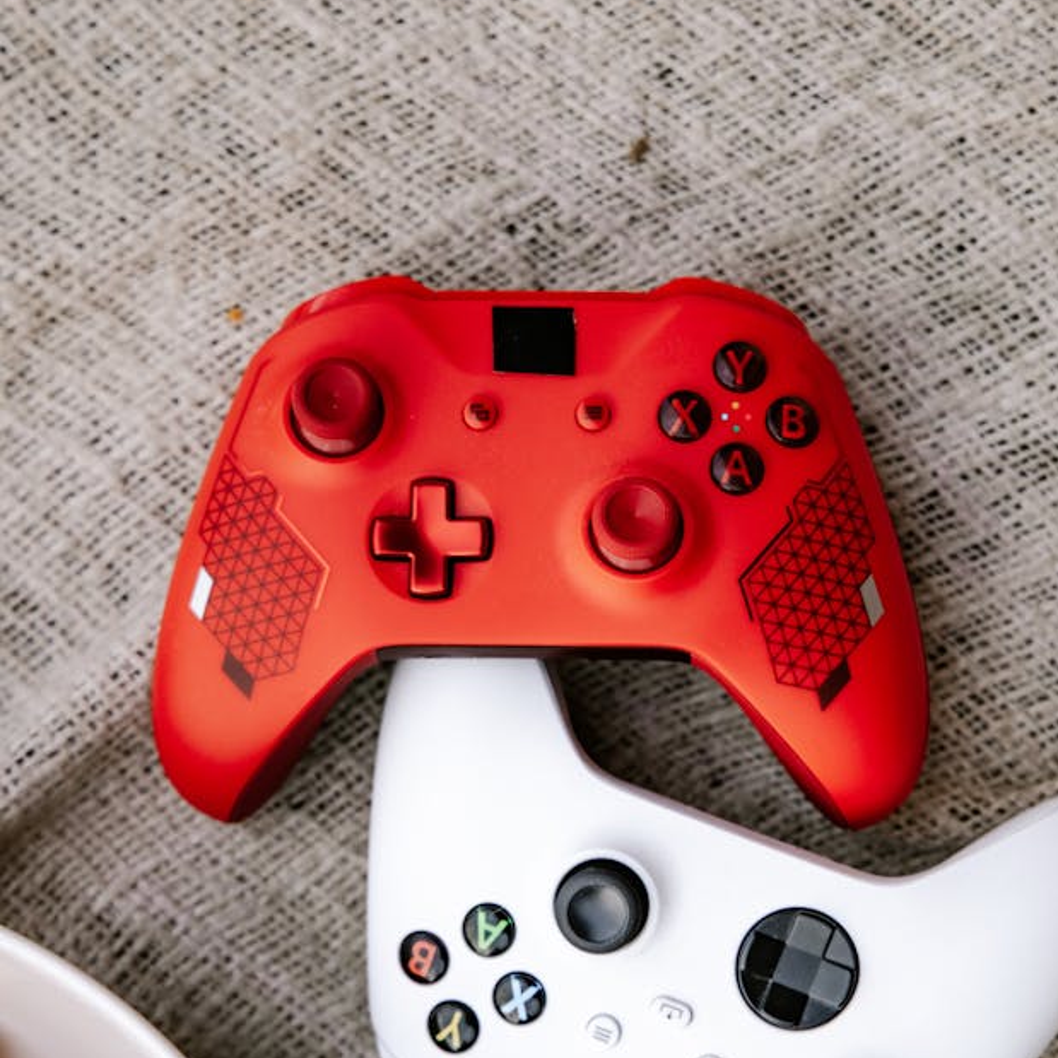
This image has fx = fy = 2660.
How far into the scene is the red game controller at (x=540, y=523), counting from the camera?
=> 20.2 in
What's the distance between the white game controller at (x=705, y=968) and the red game controller at (x=540, y=523)?
=> 3.7 in
Please give distance of the black xbox button panel at (x=797, y=968) from the spot at (x=894, y=299).
=> 5.7 in
Camera distance of the white game controller at (x=705, y=968)?
=> 21.0 in
How far off is the black xbox button panel at (x=797, y=968) from whoever took this picture?
=> 20.9 in
Depth of the spot at (x=303, y=930) from the viewer?
=> 22.4 in
please estimate depth for the spot at (x=211, y=69)
=> 22.1 in
From the camera, how far is the spot at (x=894, y=299)?
=> 22.2 in
